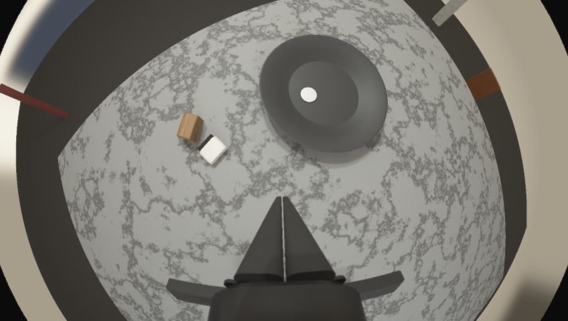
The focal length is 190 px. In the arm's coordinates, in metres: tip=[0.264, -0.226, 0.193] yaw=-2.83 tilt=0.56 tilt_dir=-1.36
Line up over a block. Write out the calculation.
Block: pixel (189, 127)
Where the gripper would land: (276, 190)
Offset right in the image ≈ -0.111 m
Offset up in the image ≈ 0.083 m
Image right, in the arm's axes = (cos(yaw), sin(yaw)) = (cos(-2.83), sin(-2.83)) = (-0.952, -0.307)
Image up, in the arm's axes = (-sin(yaw), cos(yaw)) = (0.307, -0.952)
Move = offset right × image right + offset up × image up = -0.111 × (-0.952, -0.307) + 0.083 × (0.307, -0.952) = (0.131, -0.045) m
Target = tip + move = (0.264, -0.226) + (0.131, -0.045) = (0.395, -0.271) m
Length of the move = √(0.131² + (-0.045)²) = 0.139 m
Lined up already (within 0.02 m)? 0.139 ≥ 0.02, so no
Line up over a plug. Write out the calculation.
Plug: pixel (212, 148)
Where the gripper would land: (276, 190)
Offset right in the image ≈ -0.083 m
Offset up in the image ≈ 0.056 m
Image right, in the arm's axes = (cos(yaw), sin(yaw)) = (cos(-2.83), sin(-2.83)) = (-0.952, -0.307)
Image up, in the arm's axes = (-sin(yaw), cos(yaw)) = (0.307, -0.952)
Move = offset right × image right + offset up × image up = -0.083 × (-0.952, -0.307) + 0.056 × (0.307, -0.952) = (0.096, -0.028) m
Target = tip + move = (0.264, -0.226) + (0.096, -0.028) = (0.360, -0.254) m
Length of the move = √(0.096² + (-0.028)²) = 0.100 m
Lined up already (within 0.02 m)? 0.100 ≥ 0.02, so no
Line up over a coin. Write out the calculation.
Coin: pixel (308, 94)
Where the gripper would land: (276, 190)
Offset right in the image ≈ 0.050 m
Offset up in the image ≈ 0.133 m
Image right, in the arm's axes = (cos(yaw), sin(yaw)) = (cos(-2.83), sin(-2.83)) = (-0.952, -0.307)
Image up, in the arm's axes = (-sin(yaw), cos(yaw)) = (0.307, -0.952)
Move = offset right × image right + offset up × image up = 0.050 × (-0.952, -0.307) + 0.133 × (0.307, -0.952) = (-0.007, -0.142) m
Target = tip + move = (0.264, -0.226) + (-0.007, -0.142) = (0.257, -0.368) m
Length of the move = √((-0.007)² + (-0.142)²) = 0.142 m
Lined up already (within 0.02 m)? 0.142 ≥ 0.02, so no
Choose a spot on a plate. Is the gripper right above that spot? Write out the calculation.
Plate: pixel (336, 87)
Where the gripper would land: (276, 190)
Offset right in the image ≈ 0.095 m
Offset up in the image ≈ 0.149 m
Image right, in the arm's axes = (cos(yaw), sin(yaw)) = (cos(-2.83), sin(-2.83)) = (-0.952, -0.307)
Image up, in the arm's axes = (-sin(yaw), cos(yaw)) = (0.307, -0.952)
Move = offset right × image right + offset up × image up = 0.095 × (-0.952, -0.307) + 0.149 × (0.307, -0.952) = (-0.045, -0.171) m
Target = tip + move = (0.264, -0.226) + (-0.045, -0.171) = (0.219, -0.397) m
Length of the move = √((-0.045)² + (-0.171)²) = 0.177 m
Lined up (within 0.02 m)? 0.177 ≥ 0.02, so no
